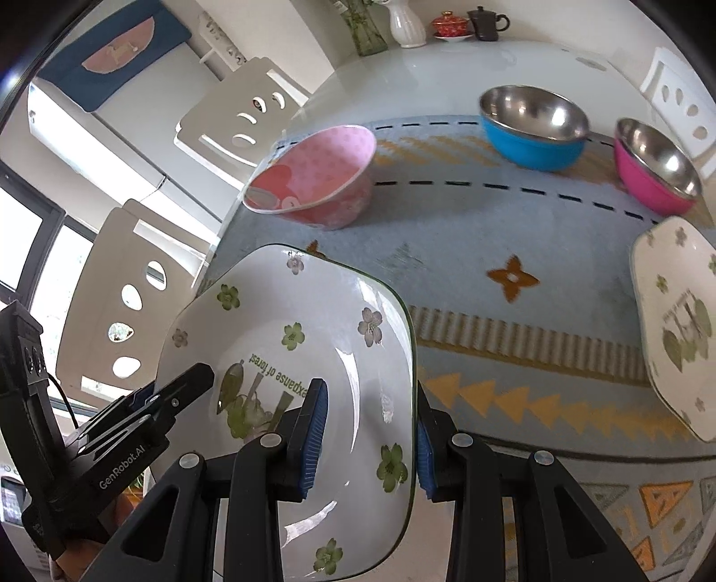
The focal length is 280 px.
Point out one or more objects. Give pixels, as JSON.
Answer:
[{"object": "floral plate", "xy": [676, 323]}]

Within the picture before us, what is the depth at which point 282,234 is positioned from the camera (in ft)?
0.962

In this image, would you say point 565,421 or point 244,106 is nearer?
point 565,421

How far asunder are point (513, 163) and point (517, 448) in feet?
0.838

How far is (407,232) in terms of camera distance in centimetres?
23.2

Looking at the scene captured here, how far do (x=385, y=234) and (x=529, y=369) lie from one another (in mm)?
164

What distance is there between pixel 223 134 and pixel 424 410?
58.6 centimetres

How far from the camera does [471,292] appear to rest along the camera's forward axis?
7.57 inches

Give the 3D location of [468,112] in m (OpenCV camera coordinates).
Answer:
(0.140, -0.265, 0.266)

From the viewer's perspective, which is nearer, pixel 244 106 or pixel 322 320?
pixel 322 320

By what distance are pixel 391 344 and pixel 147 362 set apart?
0.465 m

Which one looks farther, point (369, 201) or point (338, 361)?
point (369, 201)

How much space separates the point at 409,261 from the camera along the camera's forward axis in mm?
221

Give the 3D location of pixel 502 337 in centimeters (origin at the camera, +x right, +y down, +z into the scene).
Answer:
(9.7, 1.4, 17.3)

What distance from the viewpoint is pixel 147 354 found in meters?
0.366

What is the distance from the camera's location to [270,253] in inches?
5.59

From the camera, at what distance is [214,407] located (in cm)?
15.4

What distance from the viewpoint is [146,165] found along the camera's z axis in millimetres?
591
